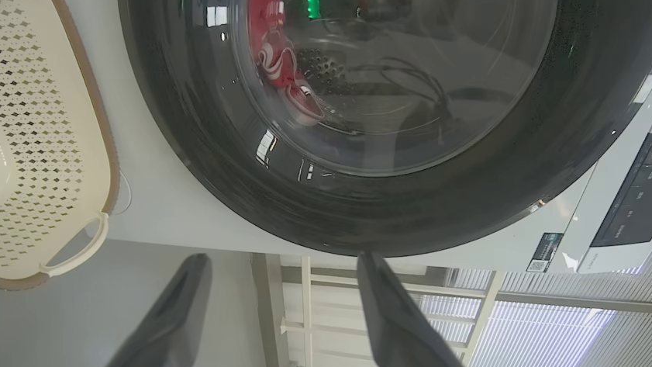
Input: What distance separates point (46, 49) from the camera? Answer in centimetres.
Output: 41.1 cm
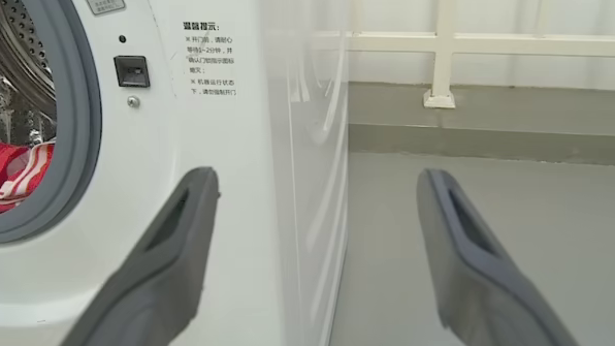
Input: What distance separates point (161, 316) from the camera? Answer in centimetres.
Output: 7.8 cm
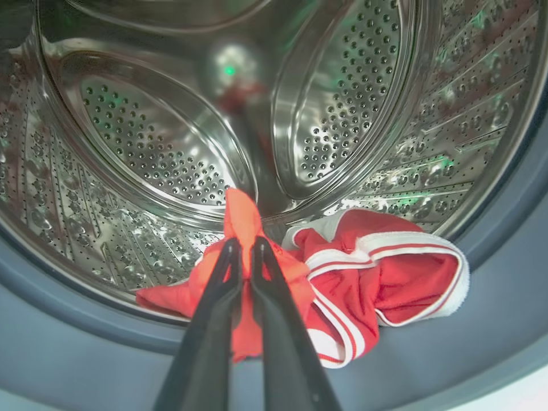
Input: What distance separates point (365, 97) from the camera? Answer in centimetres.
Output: 40.2 cm
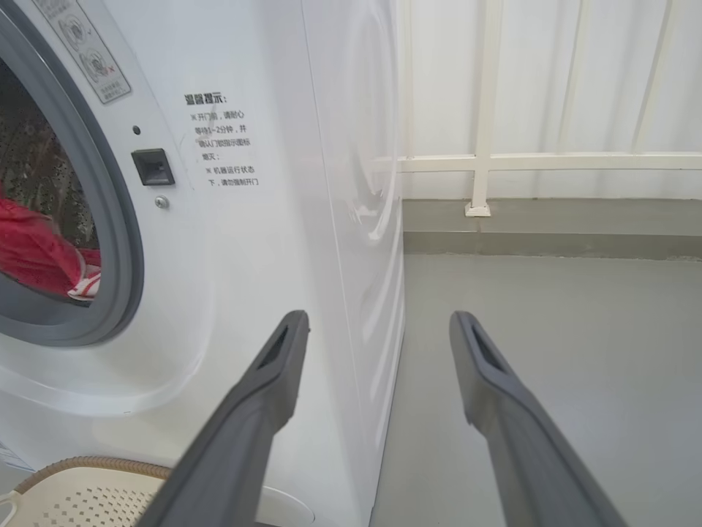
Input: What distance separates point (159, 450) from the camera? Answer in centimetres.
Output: 38.7 cm
